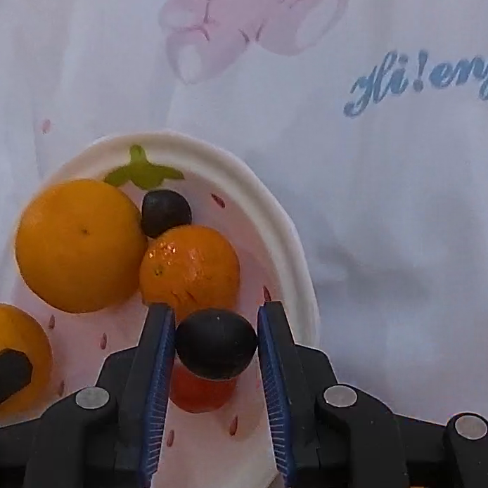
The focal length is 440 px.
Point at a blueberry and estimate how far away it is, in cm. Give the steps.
Location: (164, 209)
Edges: (141, 218), (188, 202)
Span in pixels = √((188 − 141)² + (218 − 202)²) = 50 px
Real span ≈ 2.2 cm
Distance = focal length × real span / span in pixels = 440 × 2.2 / 50 = 19.4 cm
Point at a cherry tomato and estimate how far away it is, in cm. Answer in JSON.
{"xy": [196, 394], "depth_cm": 16.0}
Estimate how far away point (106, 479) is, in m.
0.065
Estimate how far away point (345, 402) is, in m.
0.076
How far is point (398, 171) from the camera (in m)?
0.153
